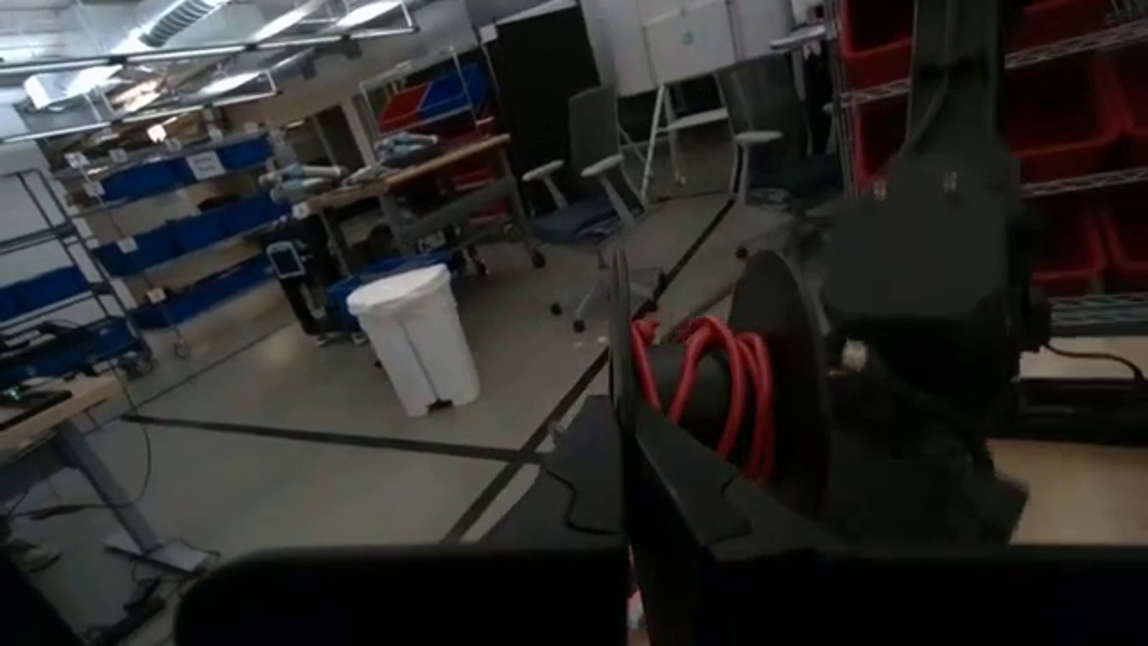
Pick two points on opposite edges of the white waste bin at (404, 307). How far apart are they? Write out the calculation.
Real size ≈ 37.7 cm
Edges: (377, 354), (462, 330)
Size in pixels = √((462 − 377)² + (354 − 330)²) = 88 px
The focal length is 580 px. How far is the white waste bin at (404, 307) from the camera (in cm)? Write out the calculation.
Depth = focal length × real size ÷ size in pixels = 580 × 37.7 ÷ 88 = 248.5 cm
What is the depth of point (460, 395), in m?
2.673
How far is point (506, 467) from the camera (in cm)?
213.1
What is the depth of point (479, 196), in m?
3.543
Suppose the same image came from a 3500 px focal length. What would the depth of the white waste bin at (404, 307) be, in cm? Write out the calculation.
Depth = focal length × real size ÷ size in pixels = 3500 × 37.7 ÷ 88 = 1499.4 cm
